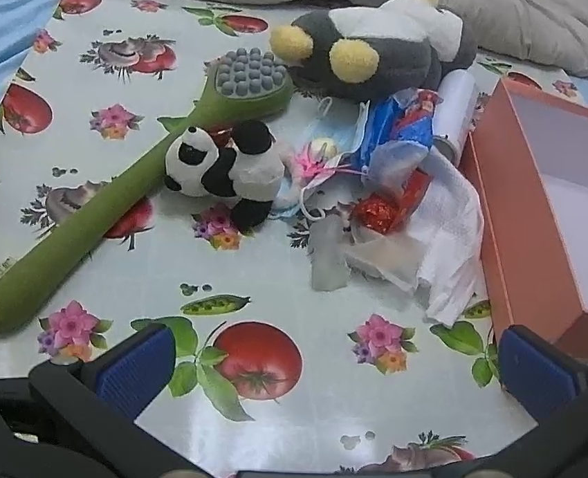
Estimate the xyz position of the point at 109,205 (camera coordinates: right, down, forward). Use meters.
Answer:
(-0.161, -0.028, 0.431)

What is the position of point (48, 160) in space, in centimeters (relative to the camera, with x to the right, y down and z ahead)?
(-24.6, -7.5, 47.3)

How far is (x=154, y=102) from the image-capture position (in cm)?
56.6

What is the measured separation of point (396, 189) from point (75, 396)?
434 millimetres

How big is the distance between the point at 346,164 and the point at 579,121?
325 mm

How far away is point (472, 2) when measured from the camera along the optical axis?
0.80 metres

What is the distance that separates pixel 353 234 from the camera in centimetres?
49.5

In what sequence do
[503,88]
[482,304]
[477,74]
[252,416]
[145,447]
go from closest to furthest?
[145,447]
[252,416]
[482,304]
[503,88]
[477,74]

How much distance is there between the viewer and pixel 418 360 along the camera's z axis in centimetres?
41.8

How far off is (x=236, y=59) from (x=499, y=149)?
1.038 ft

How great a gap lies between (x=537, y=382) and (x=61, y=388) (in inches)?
4.06

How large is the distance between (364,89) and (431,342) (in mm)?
301

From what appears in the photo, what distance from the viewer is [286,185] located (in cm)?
52.2

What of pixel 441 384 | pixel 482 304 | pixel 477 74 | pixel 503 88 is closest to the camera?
pixel 441 384

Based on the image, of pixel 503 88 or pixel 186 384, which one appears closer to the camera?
pixel 186 384

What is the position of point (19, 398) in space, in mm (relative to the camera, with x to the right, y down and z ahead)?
(-53, 31, 86)

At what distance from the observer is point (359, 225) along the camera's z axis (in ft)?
1.62

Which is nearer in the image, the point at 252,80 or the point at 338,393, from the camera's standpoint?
the point at 338,393

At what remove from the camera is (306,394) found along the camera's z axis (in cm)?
38.2

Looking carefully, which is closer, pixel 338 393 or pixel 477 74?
pixel 338 393

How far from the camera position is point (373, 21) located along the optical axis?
1.955 feet

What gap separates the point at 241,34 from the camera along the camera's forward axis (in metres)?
0.68

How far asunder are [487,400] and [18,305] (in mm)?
386
